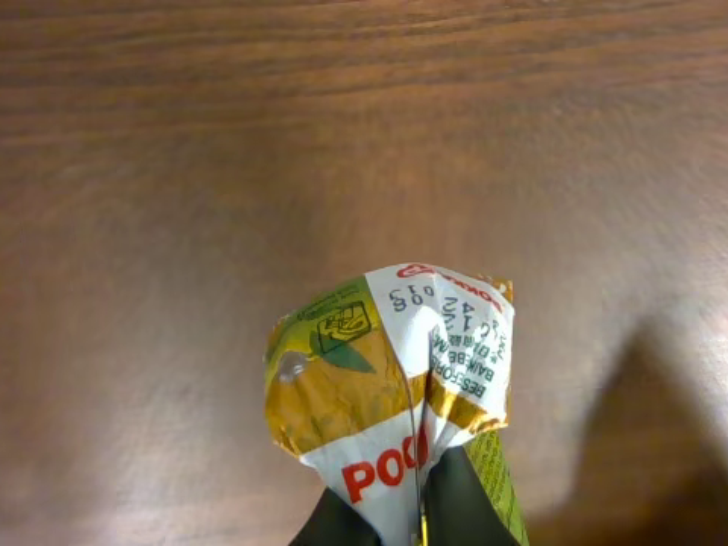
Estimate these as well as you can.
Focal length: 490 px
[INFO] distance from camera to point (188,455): 19.4 cm
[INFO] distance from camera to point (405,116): 15.5 cm
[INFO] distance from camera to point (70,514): 20.5 cm
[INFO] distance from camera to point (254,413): 18.8 cm
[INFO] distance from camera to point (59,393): 19.0 cm
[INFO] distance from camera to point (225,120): 15.9 cm
